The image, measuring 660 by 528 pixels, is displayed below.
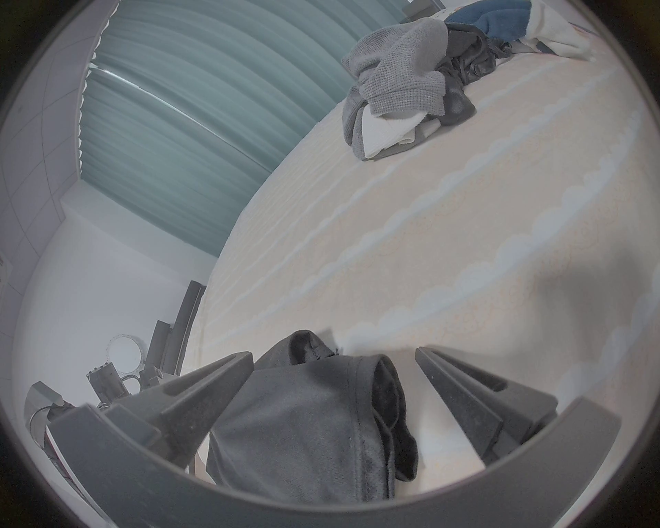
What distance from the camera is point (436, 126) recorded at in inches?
5.75

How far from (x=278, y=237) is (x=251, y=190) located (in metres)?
1.539

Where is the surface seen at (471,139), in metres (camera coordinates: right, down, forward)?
(0.131, -0.116, 0.117)

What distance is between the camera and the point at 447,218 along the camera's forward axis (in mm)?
112

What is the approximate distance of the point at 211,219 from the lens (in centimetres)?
182.6

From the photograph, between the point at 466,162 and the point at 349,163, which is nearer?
the point at 466,162

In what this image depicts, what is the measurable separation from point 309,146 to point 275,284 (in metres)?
0.608

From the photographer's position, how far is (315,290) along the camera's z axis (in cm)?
18.6

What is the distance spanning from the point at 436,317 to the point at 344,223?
14.1cm

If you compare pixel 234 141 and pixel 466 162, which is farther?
pixel 234 141

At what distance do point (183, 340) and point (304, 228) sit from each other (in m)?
2.369

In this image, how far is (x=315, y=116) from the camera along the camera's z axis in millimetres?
1073

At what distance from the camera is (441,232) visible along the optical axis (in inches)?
4.39

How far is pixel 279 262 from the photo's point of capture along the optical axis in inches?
11.28

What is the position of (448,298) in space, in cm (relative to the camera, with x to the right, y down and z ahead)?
(7.0, 2.0, 9.2)

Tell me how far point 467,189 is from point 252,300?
33.4cm

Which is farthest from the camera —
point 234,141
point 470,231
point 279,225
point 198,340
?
point 234,141

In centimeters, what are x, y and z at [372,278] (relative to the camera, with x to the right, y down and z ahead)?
(3.5, 1.1, 14.0)

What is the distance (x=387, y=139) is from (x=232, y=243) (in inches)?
35.01

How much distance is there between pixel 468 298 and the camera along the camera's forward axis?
8.3cm

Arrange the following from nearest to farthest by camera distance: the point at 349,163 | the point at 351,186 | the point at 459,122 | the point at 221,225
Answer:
the point at 459,122, the point at 351,186, the point at 349,163, the point at 221,225

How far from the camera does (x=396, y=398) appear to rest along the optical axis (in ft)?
0.264

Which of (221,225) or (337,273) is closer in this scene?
(337,273)
